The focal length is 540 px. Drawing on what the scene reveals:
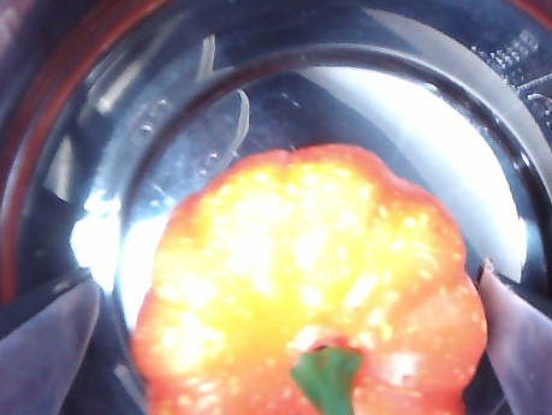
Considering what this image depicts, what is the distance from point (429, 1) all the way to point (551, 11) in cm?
2.9

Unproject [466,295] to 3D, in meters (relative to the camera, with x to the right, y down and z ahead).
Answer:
(0.036, 0.016, 0.102)

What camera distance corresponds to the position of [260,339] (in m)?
0.101

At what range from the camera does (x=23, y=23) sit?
10.8 cm

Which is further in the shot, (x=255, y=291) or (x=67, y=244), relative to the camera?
(x=67, y=244)

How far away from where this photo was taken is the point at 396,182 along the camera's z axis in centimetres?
10.8

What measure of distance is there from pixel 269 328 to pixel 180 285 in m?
0.018

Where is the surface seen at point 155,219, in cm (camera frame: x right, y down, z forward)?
(-3.3, 0.3, 15.0)

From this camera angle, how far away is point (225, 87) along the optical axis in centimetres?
15.0

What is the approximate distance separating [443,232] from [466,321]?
17mm

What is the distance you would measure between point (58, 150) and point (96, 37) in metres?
0.029

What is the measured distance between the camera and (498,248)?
0.156 meters

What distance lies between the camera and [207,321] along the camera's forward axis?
10.2 cm

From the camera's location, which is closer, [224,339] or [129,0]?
[224,339]

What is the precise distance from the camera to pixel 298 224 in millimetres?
101

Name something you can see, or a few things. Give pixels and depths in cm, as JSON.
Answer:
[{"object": "orange pumpkin", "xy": [303, 250], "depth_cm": 10.0}]

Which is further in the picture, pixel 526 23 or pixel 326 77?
pixel 326 77

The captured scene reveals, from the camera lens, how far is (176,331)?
102 millimetres
